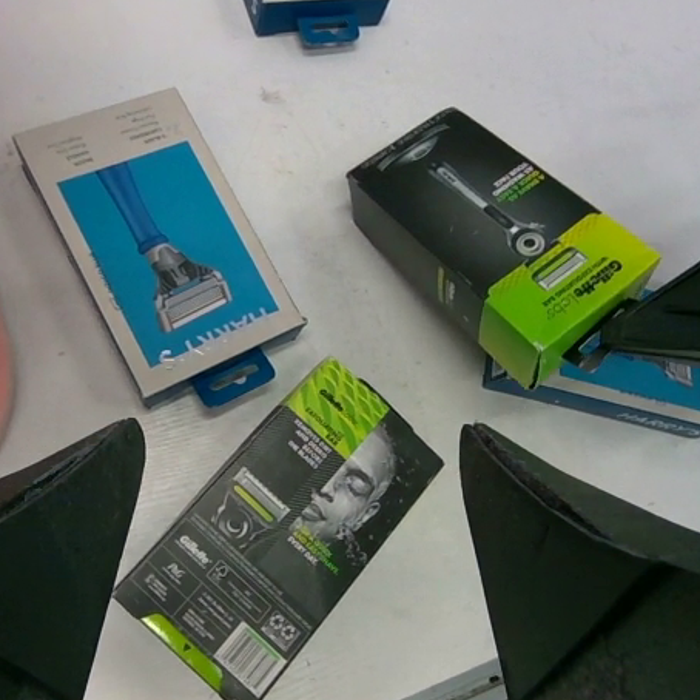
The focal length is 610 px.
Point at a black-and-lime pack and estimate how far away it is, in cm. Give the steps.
Pixel: (250, 571)
Edge pixels: (179, 656), (393, 411)
Span in the image = sqrt((393 - 179)^2 + (656 - 411)^2) = 325 px
Actual span ≈ 17.8 cm
Distance from the camera = focal length * actual span / span in the image = 610 * 17.8 / 325 = 33.4 cm
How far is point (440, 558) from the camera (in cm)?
41.1
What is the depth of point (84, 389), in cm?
38.1
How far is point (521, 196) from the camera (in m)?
0.38
